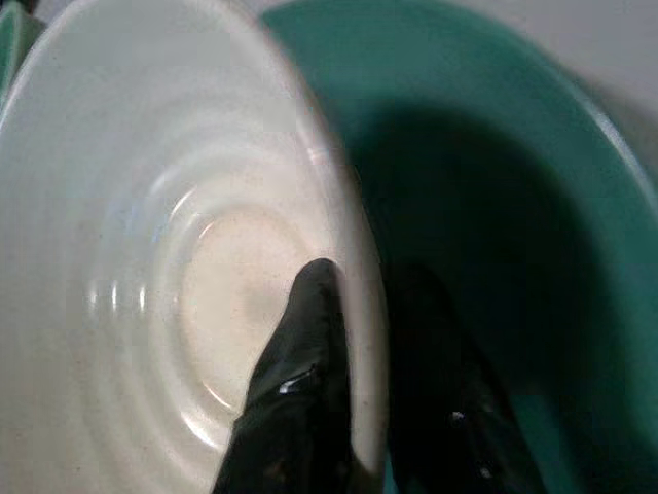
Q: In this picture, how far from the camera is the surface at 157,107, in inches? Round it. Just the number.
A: 5
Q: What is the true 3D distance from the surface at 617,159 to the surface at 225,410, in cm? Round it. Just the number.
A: 12
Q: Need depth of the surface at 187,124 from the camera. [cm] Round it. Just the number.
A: 12
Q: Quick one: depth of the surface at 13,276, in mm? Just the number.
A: 150
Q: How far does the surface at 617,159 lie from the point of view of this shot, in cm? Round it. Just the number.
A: 8
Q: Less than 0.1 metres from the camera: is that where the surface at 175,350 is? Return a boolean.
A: false
